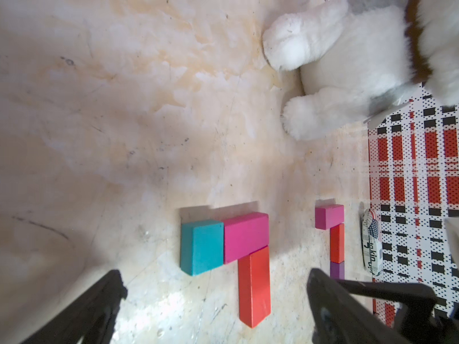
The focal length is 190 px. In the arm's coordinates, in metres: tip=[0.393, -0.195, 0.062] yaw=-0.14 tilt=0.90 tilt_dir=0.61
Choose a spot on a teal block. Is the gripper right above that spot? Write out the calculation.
Teal block: pixel (202, 247)
Going straight down, the gripper lands at: (166, 256)
Offset right in the image ≈ 0.020 m
Offset up in the image ≈ 0.005 m
Image right, in the arm's axes = (cos(yaw), sin(yaw)) = (cos(-0.14), sin(-0.14)) = (0.990, -0.140)
Image up, in the arm's axes = (-sin(yaw), cos(yaw)) = (0.140, 0.990)
Move = offset right * image right + offset up * image up = 0.020 * (0.990, -0.140) + 0.005 * (0.140, 0.990) = (0.021, 0.002) m
Goal = tip + move = (0.393, -0.195) + (0.021, 0.002) = (0.414, -0.193) m
Distance to move = sqrt(0.021^2 + 0.002^2) = 0.021 m
Lined up (within 0.02 m)? 0.021 >= 0.02, so no
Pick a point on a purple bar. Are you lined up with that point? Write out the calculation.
Purple bar: pixel (337, 267)
Going straight down, the gripper lands at: (166, 256)
Offset right in the image ≈ 0.313 m
Offset up in the image ≈ -0.080 m
Image right, in the arm's axes = (cos(yaw), sin(yaw)) = (cos(-0.14), sin(-0.14)) = (0.990, -0.140)
Image up, in the arm's axes = (-sin(yaw), cos(yaw)) = (0.140, 0.990)
Move = offset right * image right + offset up * image up = 0.313 * (0.990, -0.140) + (-0.080) * (0.140, 0.990) = (0.299, -0.123) m
Goal = tip + move = (0.393, -0.195) + (0.299, -0.123) = (0.692, -0.318) m
Distance to move = sqrt(0.299^2 + (-0.123)^2) = 0.323 m
Lined up (within 0.02 m)? 0.323 >= 0.02, so no
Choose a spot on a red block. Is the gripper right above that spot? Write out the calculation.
Red block: pixel (253, 265)
Going straight down, the gripper lands at: (166, 256)
Offset right in the image ≈ 0.079 m
Offset up in the image ≈ -0.021 m
Image right, in the arm's axes = (cos(yaw), sin(yaw)) = (cos(-0.14), sin(-0.14)) = (0.990, -0.140)
Image up, in the arm's axes = (-sin(yaw), cos(yaw)) = (0.140, 0.990)
Move = offset right * image right + offset up * image up = 0.079 * (0.990, -0.140) + (-0.021) * (0.140, 0.990) = (0.075, -0.032) m
Goal = tip + move = (0.393, -0.195) + (0.075, -0.032) = (0.468, -0.227) m
Distance to move = sqrt(0.075^2 + (-0.032)^2) = 0.082 m
Lined up (within 0.02 m)? 0.082 >= 0.02, so no
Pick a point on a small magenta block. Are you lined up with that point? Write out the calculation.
Small magenta block: pixel (330, 214)
Going straight down, the gripper lands at: (166, 256)
Offset right in the image ≈ 0.267 m
Offset up in the image ≈ 0.005 m
Image right, in the arm's axes = (cos(yaw), sin(yaw)) = (cos(-0.14), sin(-0.14)) = (0.990, -0.140)
Image up, in the arm's axes = (-sin(yaw), cos(yaw)) = (0.140, 0.990)
Move = offset right * image right + offset up * image up = 0.267 * (0.990, -0.140) + 0.005 * (0.140, 0.990) = (0.265, -0.032) m
Goal = tip + move = (0.393, -0.195) + (0.265, -0.032) = (0.658, -0.227) m
Distance to move = sqrt(0.265^2 + (-0.032)^2) = 0.267 m
Lined up (within 0.02 m)? 0.267 >= 0.02, so no
